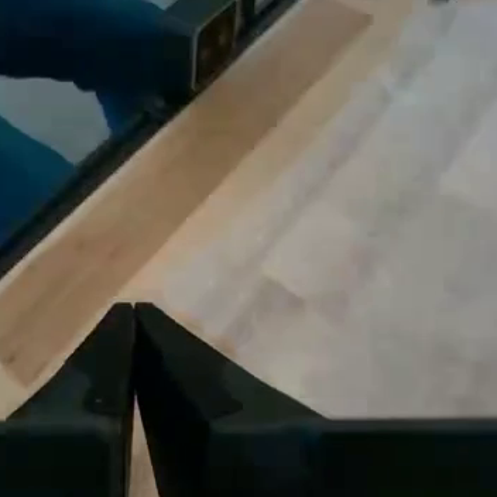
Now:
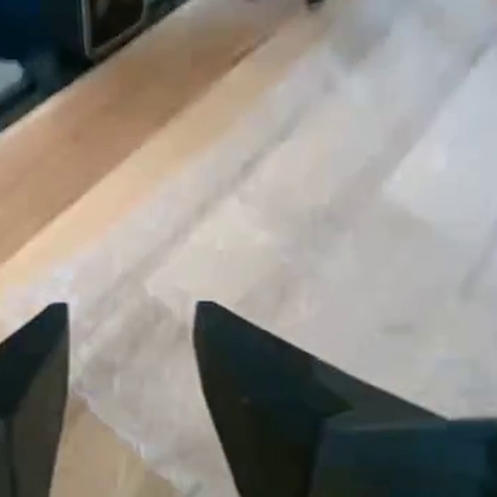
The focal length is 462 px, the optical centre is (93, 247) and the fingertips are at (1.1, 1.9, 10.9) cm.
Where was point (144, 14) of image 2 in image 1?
[232, 52]
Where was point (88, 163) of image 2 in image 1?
[202, 178]
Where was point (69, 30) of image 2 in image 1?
[182, 77]
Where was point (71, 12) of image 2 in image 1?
[180, 61]
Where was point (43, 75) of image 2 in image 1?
[154, 112]
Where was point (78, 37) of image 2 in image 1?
[188, 82]
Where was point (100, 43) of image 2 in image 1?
[200, 81]
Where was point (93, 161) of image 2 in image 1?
[206, 177]
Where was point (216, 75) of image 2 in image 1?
[292, 101]
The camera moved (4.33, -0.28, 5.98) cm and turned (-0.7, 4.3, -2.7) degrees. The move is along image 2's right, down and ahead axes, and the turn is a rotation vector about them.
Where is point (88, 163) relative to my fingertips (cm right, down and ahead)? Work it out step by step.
In image 1: (202, 178)
Lens distortion: small
Without the rotation = (202, 178) rotated by (0.7, -4.3, 2.7) degrees = (169, 178)
Disparity in x = 169 - 88 = 81 px
Pixels from centre = 169 - 93 = 76 px
Depth = (focal length * move right - pixels from centre * move ahead) / disparity = (462 * 4.33 - 76 * 5.98) / 81 = (2000.46 - 454.48) / 81 = 1545.98 / 81 = 19.1 cm
Right of the camera = (x - centre x) * depth / focal length = (88 - 93) * 19.1 / 462 = -0.2 cm
Down from the camera = (y - centre y) * depth / focal length = (163 - 247) * 19.1 / 462 = -3.5 cm
From the fingertips = (right, down, depth) - fingertips = (-0.2, -3.5, 19.1) - (1.1, 1.9, 10.9) = (-1.3, -5.4, 8.2) cm
Would closing now pinch that exact spot? no
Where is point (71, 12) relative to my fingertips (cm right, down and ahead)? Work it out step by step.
In image 1: (180, 61)
Lens distortion: small
Without the rotation = (180, 61) rotated by (0.7, -4.3, 2.7) degrees = (154, 60)
Disparity in x = 154 - 71 = 83 px
Pixels from centre = 154 - 93 = 61 px
Depth = (focal length * move right - pixels from centre * move ahead) / disparity = (462 * 4.33 - 61 * 5.98) / 83 = (2000.46 - 364.78) / 83 = 1635.68 / 83 = 19.7 cm
Right of the camera = (x - centre x) * depth / focal length = (71 - 93) * 19.7 / 462 = -0.9 cm
Down from the camera = (y - centre y) * depth / focal length = (12 - 247) * 19.7 / 462 = -10.0 cm
From the fingertips = (right, down, depth) - fingertips = (-0.9, -10.0, 19.7) - (1.1, 1.9, 10.9) = (-2.0, -11.9, 8.8) cm
Would closing now pinch that exact spot? no
